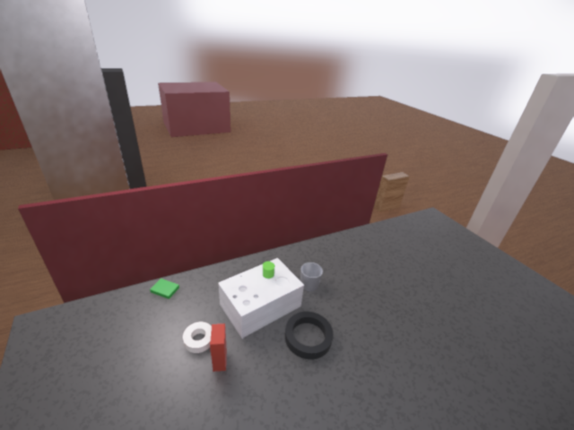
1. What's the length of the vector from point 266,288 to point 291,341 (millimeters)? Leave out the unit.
128
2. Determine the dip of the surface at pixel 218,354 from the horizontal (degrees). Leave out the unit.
90
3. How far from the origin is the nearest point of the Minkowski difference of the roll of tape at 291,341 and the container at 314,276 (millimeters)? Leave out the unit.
84
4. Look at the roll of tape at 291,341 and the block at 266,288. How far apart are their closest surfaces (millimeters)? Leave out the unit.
25
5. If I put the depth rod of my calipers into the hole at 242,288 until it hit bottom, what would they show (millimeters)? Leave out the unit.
7
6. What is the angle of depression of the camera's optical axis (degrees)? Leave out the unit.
33
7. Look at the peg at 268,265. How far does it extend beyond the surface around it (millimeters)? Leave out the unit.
29
